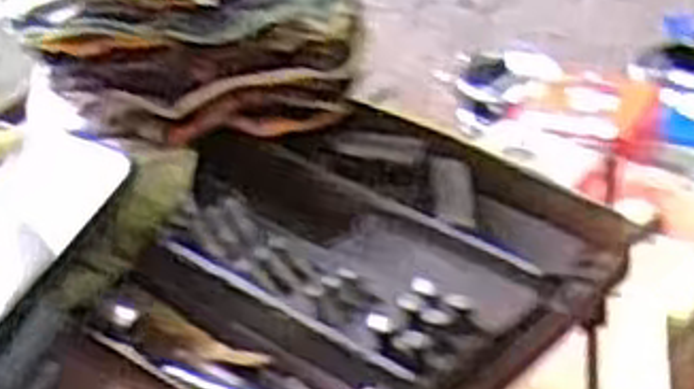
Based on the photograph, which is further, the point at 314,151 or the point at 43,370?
the point at 314,151

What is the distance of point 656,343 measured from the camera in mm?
910

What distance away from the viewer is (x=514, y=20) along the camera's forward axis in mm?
1622

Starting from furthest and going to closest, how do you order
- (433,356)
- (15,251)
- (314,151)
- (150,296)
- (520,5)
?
(520,5) → (15,251) → (314,151) → (150,296) → (433,356)

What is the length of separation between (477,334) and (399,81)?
36.67 inches

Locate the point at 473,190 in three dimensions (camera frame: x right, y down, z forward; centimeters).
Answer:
(6.3, -0.2, 72.2)

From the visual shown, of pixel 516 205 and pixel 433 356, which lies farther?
pixel 516 205

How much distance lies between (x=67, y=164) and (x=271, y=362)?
256 millimetres

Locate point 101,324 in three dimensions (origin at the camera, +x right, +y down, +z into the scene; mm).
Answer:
(-113, 60, 658)

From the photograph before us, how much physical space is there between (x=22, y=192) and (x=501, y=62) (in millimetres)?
673

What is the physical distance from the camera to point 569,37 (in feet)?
5.155

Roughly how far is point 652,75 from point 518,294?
0.790m

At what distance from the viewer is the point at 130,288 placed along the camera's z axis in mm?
680

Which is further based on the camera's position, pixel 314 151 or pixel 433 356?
pixel 314 151

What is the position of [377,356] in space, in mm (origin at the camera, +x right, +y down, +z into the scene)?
(13, 68, 609)

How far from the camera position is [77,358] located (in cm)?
64.4

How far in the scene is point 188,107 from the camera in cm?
72.2

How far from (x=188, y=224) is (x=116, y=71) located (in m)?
0.095

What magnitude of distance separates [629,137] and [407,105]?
35.7 cm

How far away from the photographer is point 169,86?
740mm

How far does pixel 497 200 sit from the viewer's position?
72.8cm

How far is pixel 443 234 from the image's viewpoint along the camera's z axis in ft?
2.256

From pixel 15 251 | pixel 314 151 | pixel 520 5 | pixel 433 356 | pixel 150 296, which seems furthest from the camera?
pixel 520 5
